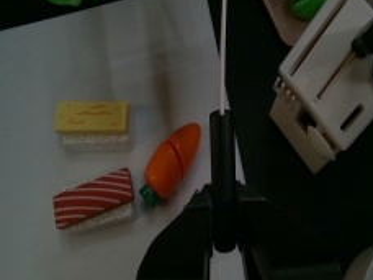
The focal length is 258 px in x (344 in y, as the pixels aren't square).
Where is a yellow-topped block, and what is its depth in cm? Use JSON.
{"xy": [92, 120], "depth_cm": 28.4}
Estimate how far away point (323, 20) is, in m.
0.196
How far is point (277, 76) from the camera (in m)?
0.332
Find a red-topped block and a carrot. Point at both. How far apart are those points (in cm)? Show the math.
Red-topped block: at (92, 199), depth ≈ 26.4 cm
Carrot: at (170, 159), depth ≈ 27.1 cm
Gap across the image ≈ 8.6 cm
Depth gap = 27.1 − 26.4 = 0.7 cm
Straight-line distance = √(gap across the image² + depth gap²) = √(8.6² + 0.7²) = 8.6 cm
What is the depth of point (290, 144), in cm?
30.8
